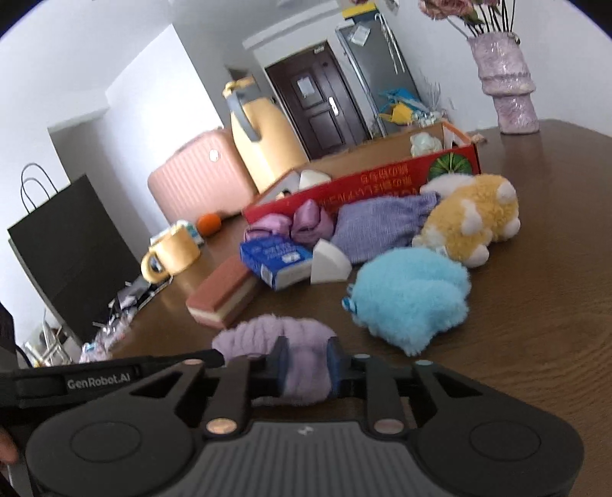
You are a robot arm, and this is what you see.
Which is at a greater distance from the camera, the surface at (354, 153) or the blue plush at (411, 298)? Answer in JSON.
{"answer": "surface at (354, 153)"}

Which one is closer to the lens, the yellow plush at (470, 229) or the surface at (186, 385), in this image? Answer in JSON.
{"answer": "surface at (186, 385)"}

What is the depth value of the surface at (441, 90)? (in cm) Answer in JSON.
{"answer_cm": 152.0}

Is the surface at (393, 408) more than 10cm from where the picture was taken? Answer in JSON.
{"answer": false}

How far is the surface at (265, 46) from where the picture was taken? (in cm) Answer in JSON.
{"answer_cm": 350.9}

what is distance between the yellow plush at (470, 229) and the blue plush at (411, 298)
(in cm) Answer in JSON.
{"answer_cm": 7.5}

